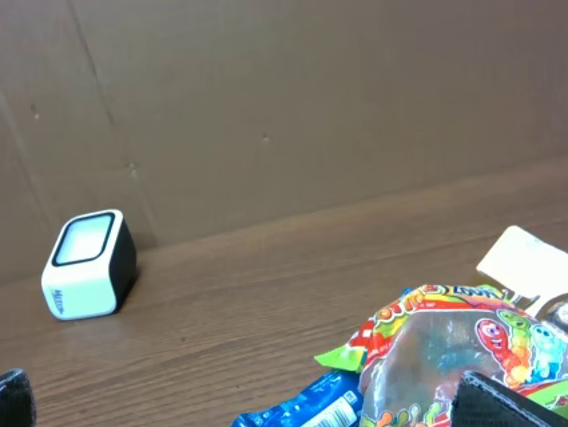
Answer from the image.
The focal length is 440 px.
Operator: To turn away from the white barcode scanner, should the wrist camera pan left or right?
A: right
B: left
Robot: A: right
Operator: Which thirds line would the white barcode scanner have to cross the centre of the frame to reach: left or right?
A: right
B: left
Robot: A: right
